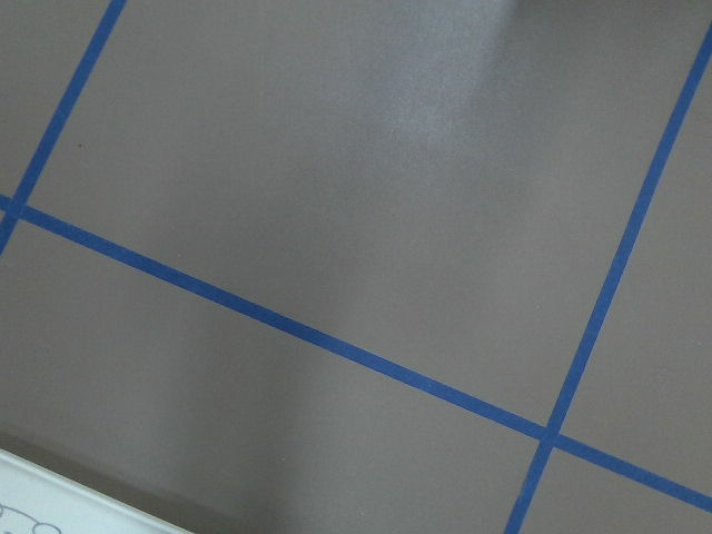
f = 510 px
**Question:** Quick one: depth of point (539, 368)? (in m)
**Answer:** Roughly 0.365 m from the viewpoint.

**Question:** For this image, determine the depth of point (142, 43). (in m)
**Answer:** Its depth is about 0.361 m.

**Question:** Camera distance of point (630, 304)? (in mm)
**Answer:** Looks like 371 mm.

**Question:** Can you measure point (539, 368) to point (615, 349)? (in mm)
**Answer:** Looks like 58 mm.

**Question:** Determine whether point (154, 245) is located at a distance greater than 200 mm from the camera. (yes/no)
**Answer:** Yes.

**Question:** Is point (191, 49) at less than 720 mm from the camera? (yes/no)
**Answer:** Yes.

